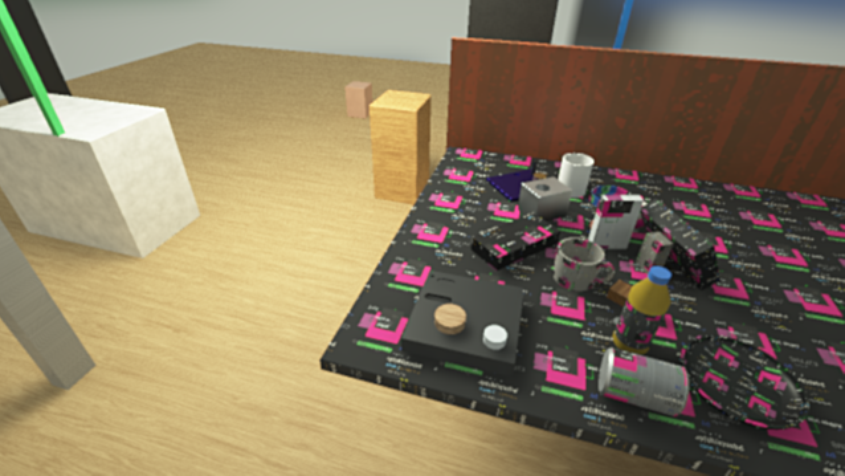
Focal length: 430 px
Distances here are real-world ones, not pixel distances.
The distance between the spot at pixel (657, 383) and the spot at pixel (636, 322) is 115 millimetres.
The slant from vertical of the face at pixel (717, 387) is 90°.
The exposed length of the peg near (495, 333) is 17 millimetres.
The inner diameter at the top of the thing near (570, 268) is 83 millimetres.
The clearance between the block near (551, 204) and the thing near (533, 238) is 13 millimetres.
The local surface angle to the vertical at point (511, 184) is 90°.
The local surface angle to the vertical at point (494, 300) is 90°.
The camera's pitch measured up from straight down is 55°.
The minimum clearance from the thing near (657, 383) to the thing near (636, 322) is 49 millimetres.
